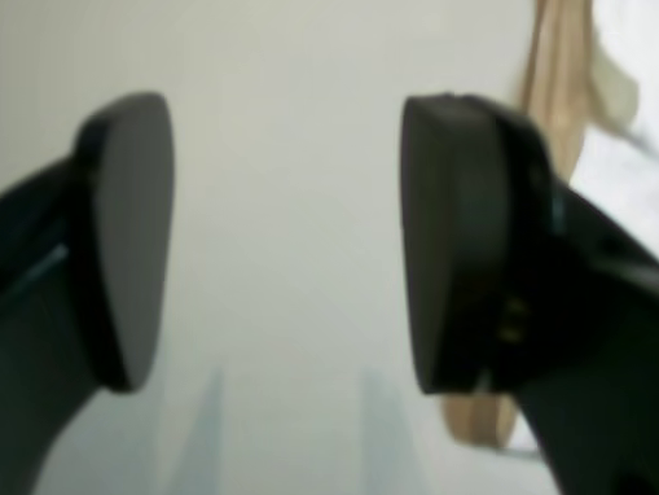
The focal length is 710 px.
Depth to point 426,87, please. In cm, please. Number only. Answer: 24.1
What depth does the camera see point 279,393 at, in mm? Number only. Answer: 220
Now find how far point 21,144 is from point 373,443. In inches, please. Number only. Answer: 5.8
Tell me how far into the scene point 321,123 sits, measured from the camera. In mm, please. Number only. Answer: 237
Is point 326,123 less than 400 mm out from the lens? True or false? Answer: True
